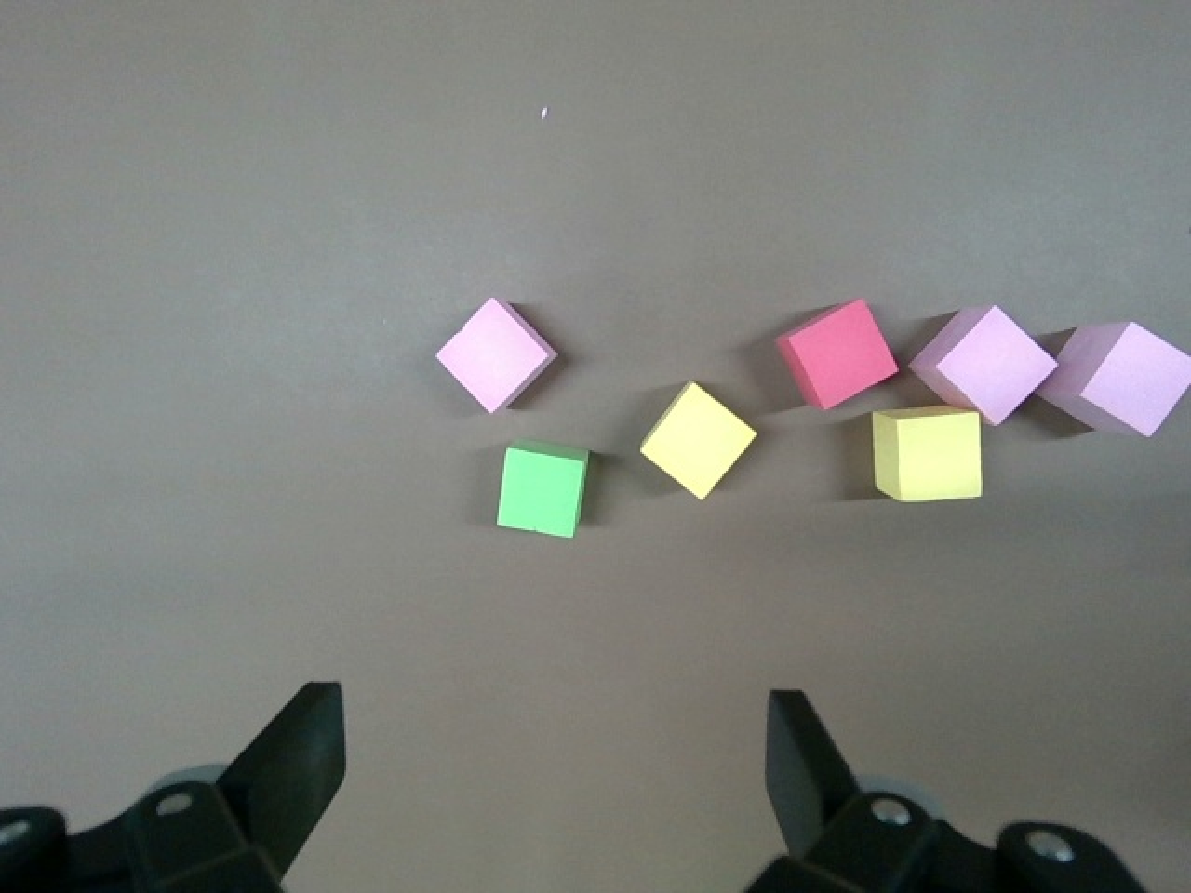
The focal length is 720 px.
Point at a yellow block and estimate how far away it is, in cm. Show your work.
Pixel: (696, 441)
Edges: (670, 473), (722, 408)
Apparent size = √((722 − 670)² + (473 − 408)²) = 83 px
Actual size ≈ 6.1 cm
Depth = focal length × actual size ÷ apparent size = 720 × 6.1 ÷ 83 = 52.9 cm
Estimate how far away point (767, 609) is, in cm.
60.6
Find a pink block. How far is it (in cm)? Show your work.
Pixel: (494, 354)
Edges: (465, 386), (527, 324)
Apparent size = √((527 − 465)² + (386 − 324)²) = 88 px
Actual size ≈ 6.5 cm
Depth = focal length × actual size ÷ apparent size = 720 × 6.5 ÷ 88 = 53.2 cm
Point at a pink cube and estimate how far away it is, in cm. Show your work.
Pixel: (981, 363)
Edges: (943, 327), (1022, 401)
Apparent size = √((1022 − 943)² + (401 − 327)²) = 108 px
Actual size ≈ 7.9 cm
Depth = focal length × actual size ÷ apparent size = 720 × 7.9 ÷ 108 = 52.7 cm
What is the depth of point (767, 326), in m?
0.575
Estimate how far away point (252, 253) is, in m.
0.588
